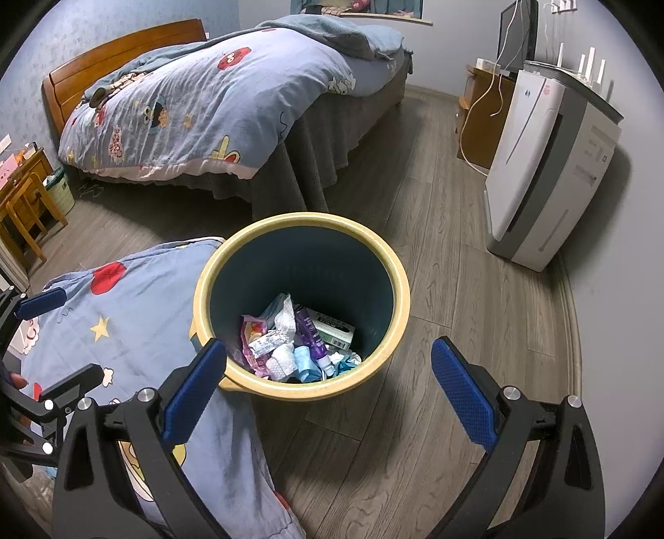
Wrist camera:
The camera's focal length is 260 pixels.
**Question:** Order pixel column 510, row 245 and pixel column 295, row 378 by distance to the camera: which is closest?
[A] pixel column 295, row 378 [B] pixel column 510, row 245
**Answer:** [A] pixel column 295, row 378

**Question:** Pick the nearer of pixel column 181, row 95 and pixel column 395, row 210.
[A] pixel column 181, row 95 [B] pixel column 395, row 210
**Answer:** [A] pixel column 181, row 95

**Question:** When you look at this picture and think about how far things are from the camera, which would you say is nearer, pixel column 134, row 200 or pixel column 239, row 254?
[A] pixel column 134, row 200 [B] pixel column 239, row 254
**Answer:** [B] pixel column 239, row 254

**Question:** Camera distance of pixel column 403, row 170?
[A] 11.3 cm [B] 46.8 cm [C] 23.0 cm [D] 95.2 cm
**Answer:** [D] 95.2 cm

